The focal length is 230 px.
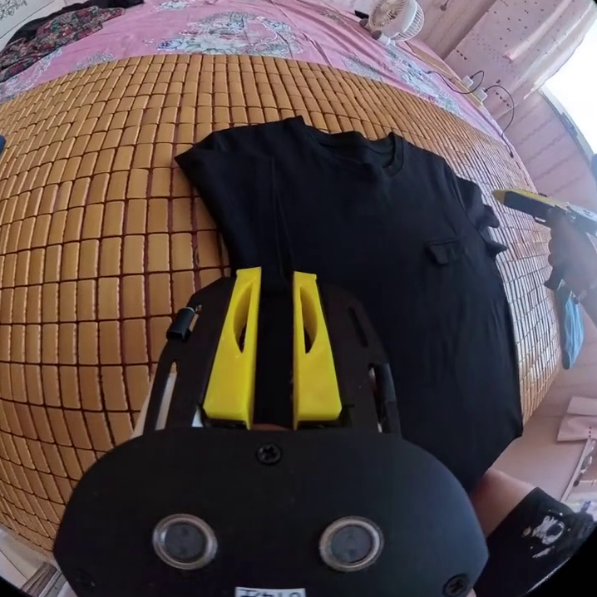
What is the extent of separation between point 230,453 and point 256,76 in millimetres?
467

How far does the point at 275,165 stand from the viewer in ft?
0.786

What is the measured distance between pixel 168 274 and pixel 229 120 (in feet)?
0.708

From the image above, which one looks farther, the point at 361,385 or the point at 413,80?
the point at 413,80

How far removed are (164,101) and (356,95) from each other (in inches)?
13.57

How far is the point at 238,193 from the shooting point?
0.217 m

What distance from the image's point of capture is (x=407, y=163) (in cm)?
31.5

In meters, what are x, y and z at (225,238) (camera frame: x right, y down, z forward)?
(-0.068, -0.056, 0.208)

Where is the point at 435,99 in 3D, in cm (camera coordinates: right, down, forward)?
(43.1, -57.1, 46.5)

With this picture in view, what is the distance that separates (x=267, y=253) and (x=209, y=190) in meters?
0.086

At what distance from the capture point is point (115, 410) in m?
0.150

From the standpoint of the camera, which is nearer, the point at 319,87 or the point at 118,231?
the point at 118,231

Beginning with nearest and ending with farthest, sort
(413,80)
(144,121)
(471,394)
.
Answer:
(144,121) → (471,394) → (413,80)

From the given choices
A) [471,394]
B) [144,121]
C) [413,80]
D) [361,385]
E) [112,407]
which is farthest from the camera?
[413,80]

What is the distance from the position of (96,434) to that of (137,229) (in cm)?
19.5

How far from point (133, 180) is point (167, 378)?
0.228 m

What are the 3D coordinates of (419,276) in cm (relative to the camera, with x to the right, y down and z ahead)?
(15.3, -2.4, 27.3)

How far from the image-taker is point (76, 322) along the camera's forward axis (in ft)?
0.494

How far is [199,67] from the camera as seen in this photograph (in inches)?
9.60

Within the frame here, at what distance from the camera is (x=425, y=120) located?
396 millimetres

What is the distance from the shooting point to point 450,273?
29.4 centimetres

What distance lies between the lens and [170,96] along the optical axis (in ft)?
0.707

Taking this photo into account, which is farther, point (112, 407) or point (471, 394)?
point (471, 394)
